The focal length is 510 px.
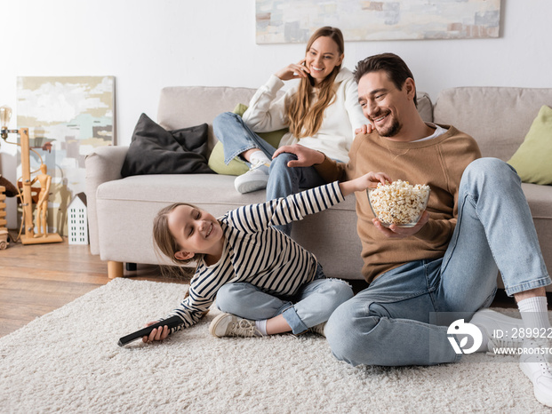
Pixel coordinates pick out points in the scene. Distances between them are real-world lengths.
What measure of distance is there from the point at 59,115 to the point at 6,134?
314 millimetres

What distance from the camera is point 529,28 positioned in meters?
2.49

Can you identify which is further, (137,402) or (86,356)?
(86,356)

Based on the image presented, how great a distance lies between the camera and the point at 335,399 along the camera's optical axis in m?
1.20

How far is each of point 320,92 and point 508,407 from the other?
1495 mm

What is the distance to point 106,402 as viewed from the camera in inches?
47.3

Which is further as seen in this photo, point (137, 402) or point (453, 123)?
point (453, 123)

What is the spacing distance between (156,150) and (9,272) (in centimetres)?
87

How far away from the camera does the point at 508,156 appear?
231cm

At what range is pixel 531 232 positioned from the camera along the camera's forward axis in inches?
46.0

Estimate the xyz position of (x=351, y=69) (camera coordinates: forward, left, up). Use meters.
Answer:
(2.67, -0.40, 0.72)

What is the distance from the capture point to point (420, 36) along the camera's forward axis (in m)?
2.58

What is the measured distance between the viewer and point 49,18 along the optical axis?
3173mm

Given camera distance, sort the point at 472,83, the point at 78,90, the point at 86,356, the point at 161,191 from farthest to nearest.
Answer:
1. the point at 78,90
2. the point at 472,83
3. the point at 161,191
4. the point at 86,356

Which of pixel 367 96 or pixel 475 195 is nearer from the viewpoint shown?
pixel 475 195

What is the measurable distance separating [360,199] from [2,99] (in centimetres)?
270

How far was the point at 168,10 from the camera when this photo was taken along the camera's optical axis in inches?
117

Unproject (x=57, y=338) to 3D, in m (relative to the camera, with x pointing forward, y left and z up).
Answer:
(1.57, 0.67, -0.40)

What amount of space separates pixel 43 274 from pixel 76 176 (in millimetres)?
1009

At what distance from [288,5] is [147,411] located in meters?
2.23

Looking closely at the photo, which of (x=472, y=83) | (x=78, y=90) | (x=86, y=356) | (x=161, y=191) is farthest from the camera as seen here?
(x=78, y=90)

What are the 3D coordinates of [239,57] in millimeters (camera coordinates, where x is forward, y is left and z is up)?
(2887, 205, 845)

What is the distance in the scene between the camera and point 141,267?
246 cm
